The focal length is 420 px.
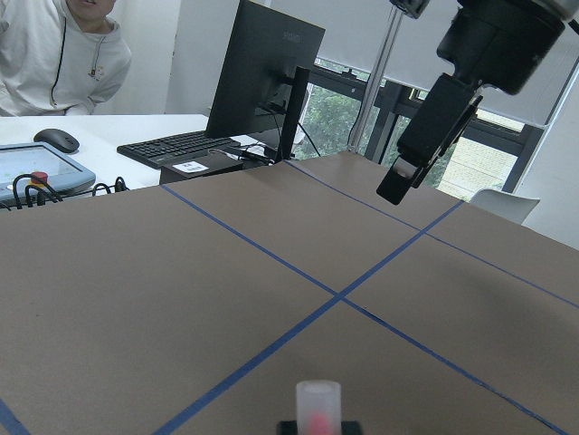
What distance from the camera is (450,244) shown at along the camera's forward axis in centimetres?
89.9

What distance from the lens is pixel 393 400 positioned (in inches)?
17.71

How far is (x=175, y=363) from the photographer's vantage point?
1.364ft

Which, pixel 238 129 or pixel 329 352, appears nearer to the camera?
pixel 329 352

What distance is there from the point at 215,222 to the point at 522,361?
499 mm

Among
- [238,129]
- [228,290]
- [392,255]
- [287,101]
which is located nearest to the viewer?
[228,290]

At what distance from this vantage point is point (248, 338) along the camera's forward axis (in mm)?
476

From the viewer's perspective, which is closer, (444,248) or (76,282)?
(76,282)

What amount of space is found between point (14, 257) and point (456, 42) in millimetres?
516

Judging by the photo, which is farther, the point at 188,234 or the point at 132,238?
the point at 188,234

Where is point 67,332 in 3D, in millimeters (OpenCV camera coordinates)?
(-220, 112, 415)

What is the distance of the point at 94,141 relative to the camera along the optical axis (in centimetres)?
116.5

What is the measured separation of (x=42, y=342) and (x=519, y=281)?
80.7 centimetres

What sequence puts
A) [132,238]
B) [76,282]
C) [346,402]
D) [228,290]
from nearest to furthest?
[346,402] → [76,282] → [228,290] → [132,238]

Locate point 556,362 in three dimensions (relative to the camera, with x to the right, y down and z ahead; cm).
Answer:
(38.4, 20.5, 60.0)

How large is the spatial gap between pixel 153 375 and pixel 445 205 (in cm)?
94.4

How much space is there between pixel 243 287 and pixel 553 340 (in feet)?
1.607

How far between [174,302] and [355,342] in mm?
226

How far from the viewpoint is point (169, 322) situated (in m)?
0.465

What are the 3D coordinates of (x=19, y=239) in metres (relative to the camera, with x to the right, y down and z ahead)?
(-0.337, 0.025, 0.523)

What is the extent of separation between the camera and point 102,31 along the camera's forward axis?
5.152ft

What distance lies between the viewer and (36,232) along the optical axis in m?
0.546

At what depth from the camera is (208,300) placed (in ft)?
1.695
